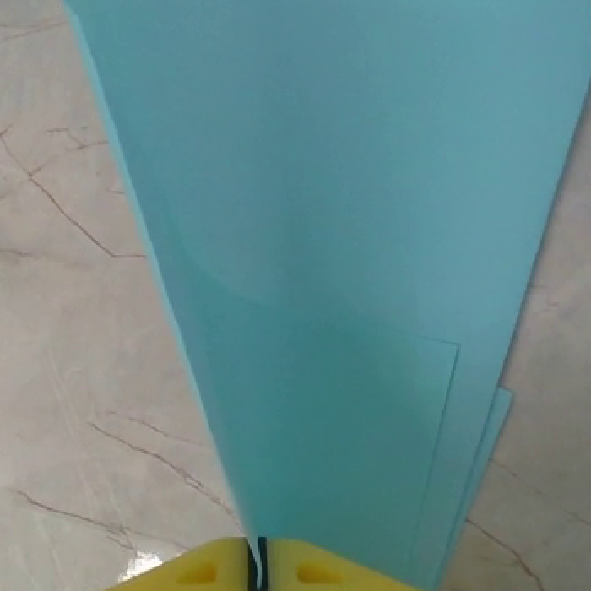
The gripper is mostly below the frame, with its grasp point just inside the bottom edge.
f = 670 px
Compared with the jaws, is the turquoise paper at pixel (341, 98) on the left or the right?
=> Right.
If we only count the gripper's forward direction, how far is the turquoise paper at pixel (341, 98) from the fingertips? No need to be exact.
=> 2 in.
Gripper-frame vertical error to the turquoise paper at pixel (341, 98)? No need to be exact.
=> Up: 2 in.
